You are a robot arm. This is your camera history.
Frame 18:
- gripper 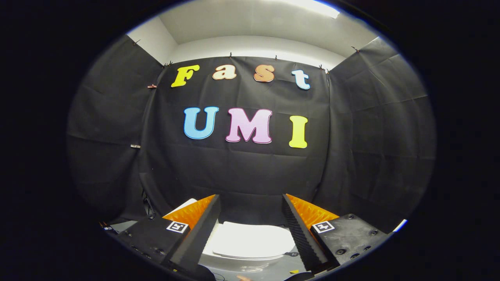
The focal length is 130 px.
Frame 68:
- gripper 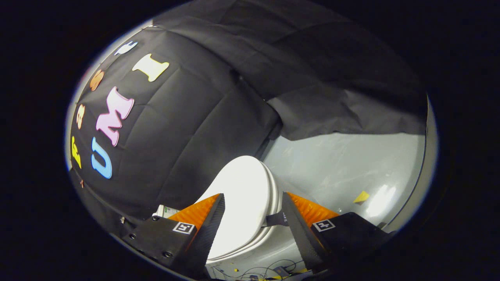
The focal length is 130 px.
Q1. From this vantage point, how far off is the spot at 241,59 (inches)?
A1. 22.2 inches

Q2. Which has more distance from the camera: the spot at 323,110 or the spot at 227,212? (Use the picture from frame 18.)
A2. The spot at 323,110

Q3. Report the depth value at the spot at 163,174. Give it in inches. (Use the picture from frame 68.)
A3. 24.2 inches

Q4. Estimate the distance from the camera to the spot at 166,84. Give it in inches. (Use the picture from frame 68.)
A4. 19.8 inches

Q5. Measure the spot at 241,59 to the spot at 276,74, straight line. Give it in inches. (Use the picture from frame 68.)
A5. 8.8 inches

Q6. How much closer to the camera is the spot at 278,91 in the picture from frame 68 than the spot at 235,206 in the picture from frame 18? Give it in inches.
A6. 8.2 inches

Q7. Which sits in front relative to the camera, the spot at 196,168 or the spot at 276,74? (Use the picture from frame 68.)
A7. The spot at 276,74

